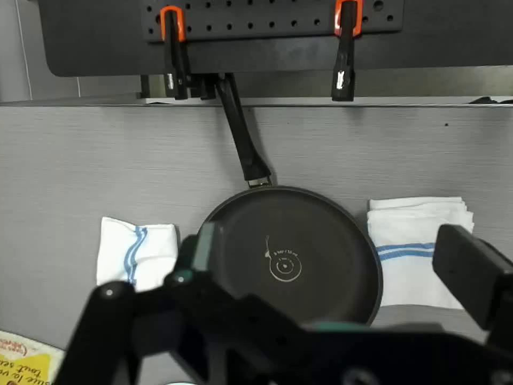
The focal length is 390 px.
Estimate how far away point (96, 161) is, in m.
0.73
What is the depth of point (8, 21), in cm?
94.9
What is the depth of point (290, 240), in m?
0.67
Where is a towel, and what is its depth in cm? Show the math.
Position in the image: (405, 218)
Edge pixels: (420, 197), (420, 304)
Span in the image = 304 - 197 = 107 px
Real span ≈ 17.6 cm
Depth = focal length · real span / span in the image = 390 · 17.6 / 107 = 64.1 cm
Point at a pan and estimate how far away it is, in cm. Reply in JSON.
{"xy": [296, 258], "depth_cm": 68.0}
